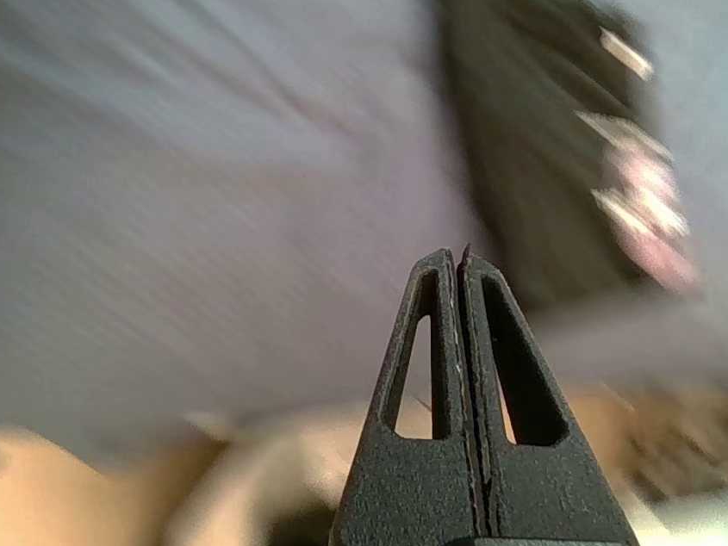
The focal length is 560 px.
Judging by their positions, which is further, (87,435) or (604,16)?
(604,16)

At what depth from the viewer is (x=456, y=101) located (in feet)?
1.493

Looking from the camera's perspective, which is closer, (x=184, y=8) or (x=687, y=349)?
(x=184, y=8)

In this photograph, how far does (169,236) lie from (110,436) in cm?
13.8

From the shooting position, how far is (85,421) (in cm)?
35.5

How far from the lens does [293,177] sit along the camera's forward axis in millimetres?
382

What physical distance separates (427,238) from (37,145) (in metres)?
0.256

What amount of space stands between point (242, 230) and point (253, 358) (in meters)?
0.086

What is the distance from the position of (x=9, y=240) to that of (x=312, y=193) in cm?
17.6

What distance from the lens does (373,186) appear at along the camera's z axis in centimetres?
41.1

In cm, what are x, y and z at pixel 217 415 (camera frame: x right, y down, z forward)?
(-10.2, 10.0, 39.6)

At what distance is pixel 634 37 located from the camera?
0.585 m

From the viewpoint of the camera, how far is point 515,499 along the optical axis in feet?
0.240

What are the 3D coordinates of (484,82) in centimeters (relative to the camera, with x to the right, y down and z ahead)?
(10.1, -16.0, 46.9)

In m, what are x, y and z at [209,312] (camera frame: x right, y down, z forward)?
(-0.097, 0.025, 0.357)

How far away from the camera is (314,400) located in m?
0.424

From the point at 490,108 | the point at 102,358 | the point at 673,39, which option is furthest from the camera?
the point at 673,39

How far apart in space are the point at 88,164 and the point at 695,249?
0.566m

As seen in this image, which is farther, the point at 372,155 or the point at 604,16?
the point at 604,16

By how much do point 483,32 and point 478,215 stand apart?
0.160 meters

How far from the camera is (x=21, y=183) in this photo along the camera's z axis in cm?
32.1

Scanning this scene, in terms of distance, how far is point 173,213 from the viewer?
1.130ft

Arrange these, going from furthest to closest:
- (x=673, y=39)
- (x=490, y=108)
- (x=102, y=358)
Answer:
1. (x=673, y=39)
2. (x=490, y=108)
3. (x=102, y=358)
